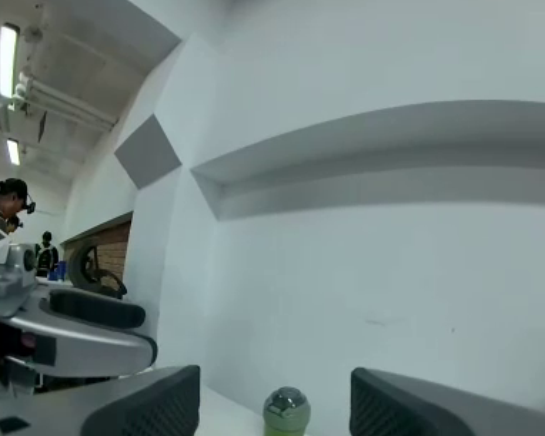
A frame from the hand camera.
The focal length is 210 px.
The depth of the point at (307,356) is 0.48 m.
Between the point at (120,126) and the point at (365,138), the one that comes first in depth is the point at (365,138).
Of the point at (243,131) and the point at (394,180), the more remote from the camera is the point at (243,131).
In camera coordinates, the point at (213,137) has a depth of 0.72 m.
The camera sees the point at (258,77) at a depth of 0.69 m.
